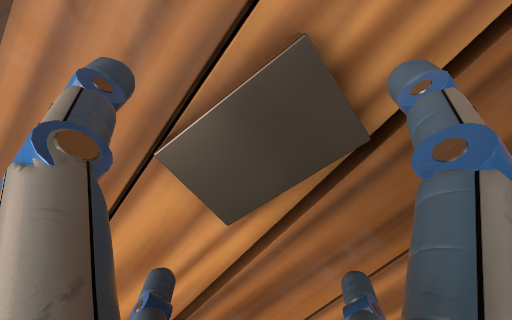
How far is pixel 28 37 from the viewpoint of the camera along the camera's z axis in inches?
7.51

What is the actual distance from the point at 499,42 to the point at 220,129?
210 millimetres

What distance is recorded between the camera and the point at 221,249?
0.955 feet

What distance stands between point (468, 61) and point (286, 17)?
0.14 meters

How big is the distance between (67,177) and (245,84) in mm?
135

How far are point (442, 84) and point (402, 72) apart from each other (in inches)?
0.87

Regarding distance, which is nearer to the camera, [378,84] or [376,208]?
[378,84]

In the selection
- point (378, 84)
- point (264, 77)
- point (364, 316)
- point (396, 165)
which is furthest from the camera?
point (396, 165)

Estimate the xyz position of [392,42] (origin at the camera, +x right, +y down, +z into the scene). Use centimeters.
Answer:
(10.1, -8.7, 19.2)

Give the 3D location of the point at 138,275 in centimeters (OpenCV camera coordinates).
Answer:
(-14.2, 14.0, 31.4)

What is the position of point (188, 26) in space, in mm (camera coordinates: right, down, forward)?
(-48, -96, 185)

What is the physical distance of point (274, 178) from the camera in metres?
0.21

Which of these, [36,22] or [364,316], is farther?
[36,22]

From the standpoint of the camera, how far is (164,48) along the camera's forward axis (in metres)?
0.19

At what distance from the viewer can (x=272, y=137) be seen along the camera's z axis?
19.1cm

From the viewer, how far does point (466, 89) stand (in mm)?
202

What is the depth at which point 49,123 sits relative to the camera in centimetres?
6.0

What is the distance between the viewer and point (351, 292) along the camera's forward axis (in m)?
0.15

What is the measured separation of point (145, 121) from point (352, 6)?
0.18 m

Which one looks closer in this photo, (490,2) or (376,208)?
(490,2)

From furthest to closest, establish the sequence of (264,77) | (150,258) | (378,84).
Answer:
(150,258)
(378,84)
(264,77)

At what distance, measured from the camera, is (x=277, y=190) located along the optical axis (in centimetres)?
21.2

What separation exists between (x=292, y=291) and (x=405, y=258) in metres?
0.14
